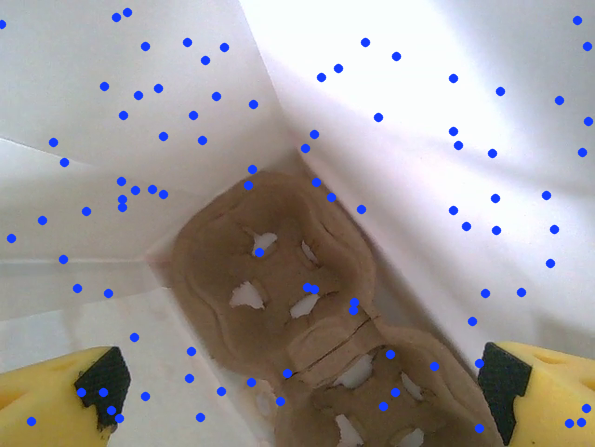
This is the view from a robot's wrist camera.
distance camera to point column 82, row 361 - 79 millimetres.
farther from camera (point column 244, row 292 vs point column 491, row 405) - Point column 244, row 292.
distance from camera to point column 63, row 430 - 70 millimetres.
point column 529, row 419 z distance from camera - 76 millimetres.
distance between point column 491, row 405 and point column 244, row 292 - 175 millimetres.
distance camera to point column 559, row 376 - 70 millimetres.
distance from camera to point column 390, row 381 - 230 millimetres.
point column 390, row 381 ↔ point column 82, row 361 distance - 197 millimetres.
